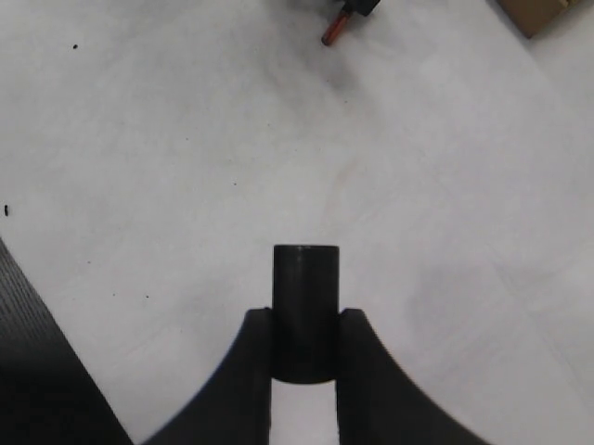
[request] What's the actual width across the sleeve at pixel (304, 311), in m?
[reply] 0.017m.
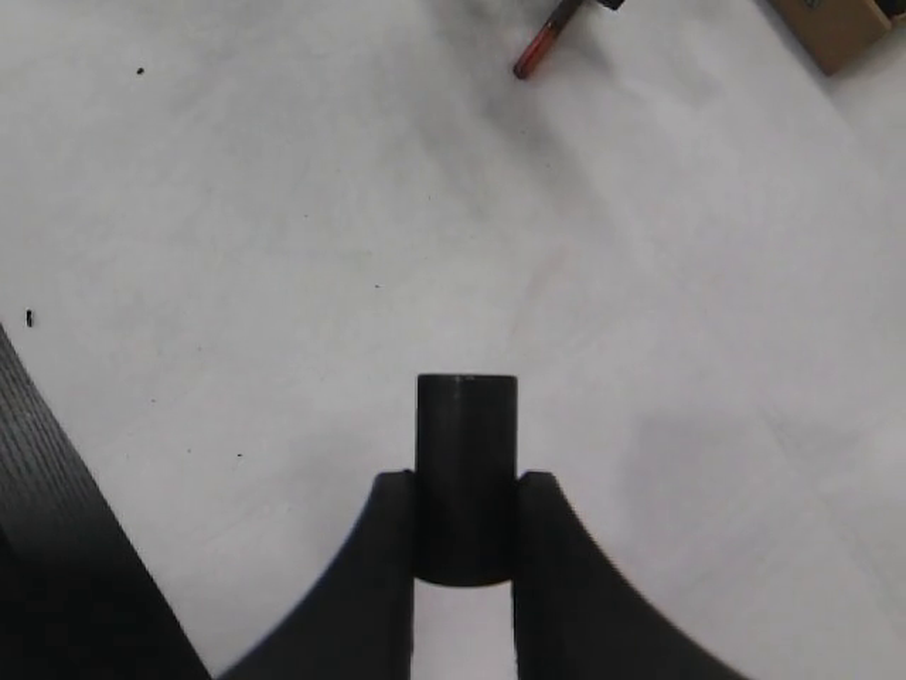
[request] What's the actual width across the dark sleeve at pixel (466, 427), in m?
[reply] 0.016m.
